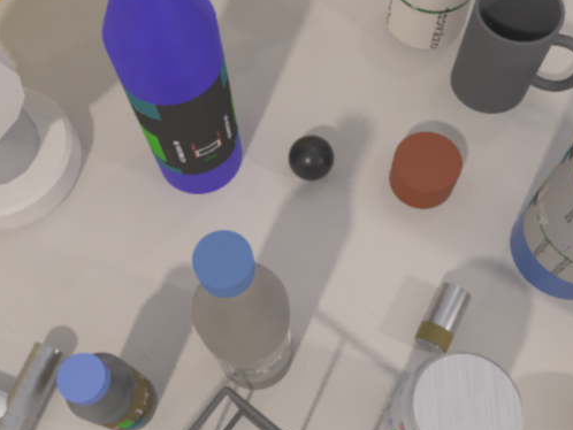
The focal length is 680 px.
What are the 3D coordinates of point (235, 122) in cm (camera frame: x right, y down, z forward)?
(-4.2, -7.5, 55.2)

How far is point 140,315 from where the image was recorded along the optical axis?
56.0cm

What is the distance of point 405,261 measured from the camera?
1.873 ft

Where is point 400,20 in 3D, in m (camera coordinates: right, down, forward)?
(0.105, -0.179, 0.623)

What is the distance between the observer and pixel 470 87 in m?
0.60

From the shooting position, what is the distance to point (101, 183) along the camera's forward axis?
60.7 centimetres

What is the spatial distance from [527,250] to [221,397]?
0.27 m

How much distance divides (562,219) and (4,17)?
0.56 meters

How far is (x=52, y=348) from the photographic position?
52.6 centimetres

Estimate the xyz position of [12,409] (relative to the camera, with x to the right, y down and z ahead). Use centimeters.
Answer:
(-20.4, 14.5, 50.9)

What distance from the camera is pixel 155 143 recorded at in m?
0.52

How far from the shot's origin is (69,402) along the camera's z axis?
1.451ft

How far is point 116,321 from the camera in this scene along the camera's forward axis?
1.833 feet

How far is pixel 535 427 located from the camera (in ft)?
1.70

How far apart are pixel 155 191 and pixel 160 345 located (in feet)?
0.45
